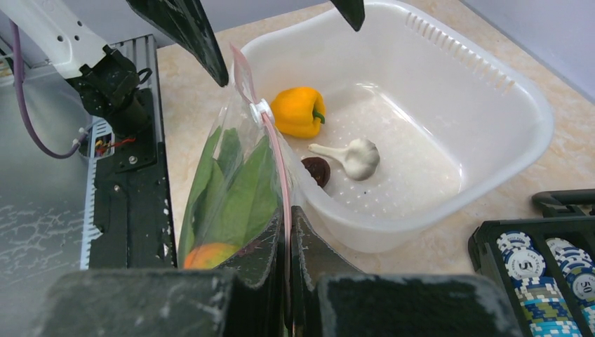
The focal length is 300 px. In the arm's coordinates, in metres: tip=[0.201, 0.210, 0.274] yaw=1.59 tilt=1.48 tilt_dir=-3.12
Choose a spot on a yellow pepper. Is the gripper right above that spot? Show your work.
Yellow pepper: pixel (298, 108)
Going straight down, the gripper lands at: (307, 313)
Offset right in the image ≈ -0.004 m
Offset up in the image ≈ 0.272 m
Image right, in the arm's axes = (cos(yaw), sin(yaw)) = (cos(1.59), sin(1.59)) = (-0.019, 1.000)
Image up, in the arm's axes = (-sin(yaw), cos(yaw)) = (-1.000, -0.019)
Move = offset right × image right + offset up × image up = -0.004 × (-0.019, 1.000) + 0.272 × (-1.000, -0.019) = (-0.272, -0.009) m
New position = tip + move = (0.201, 0.210) + (-0.272, -0.009) = (-0.071, 0.201) m
Distance to move = √((-0.272)² + (-0.009)²) = 0.272 m
Lined up (within 0.02 m)? 0.272 ≥ 0.02, so no
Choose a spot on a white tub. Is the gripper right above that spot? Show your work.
White tub: pixel (420, 93)
Going straight down, the gripper lands at: (307, 313)
Offset right in the image ≈ 0.188 m
Offset up in the image ≈ 0.304 m
Image right, in the arm's axes = (cos(yaw), sin(yaw)) = (cos(1.59), sin(1.59)) = (-0.019, 1.000)
Image up, in the arm's axes = (-sin(yaw), cos(yaw)) = (-1.000, -0.019)
Move = offset right × image right + offset up × image up = 0.188 × (-0.019, 1.000) + 0.304 × (-1.000, -0.019) = (-0.308, 0.182) m
New position = tip + move = (0.201, 0.210) + (-0.308, 0.182) = (-0.107, 0.392) m
Distance to move = √((-0.308)² + 0.182²) = 0.358 m
Lined up (within 0.02 m)? 0.358 ≥ 0.02, so no
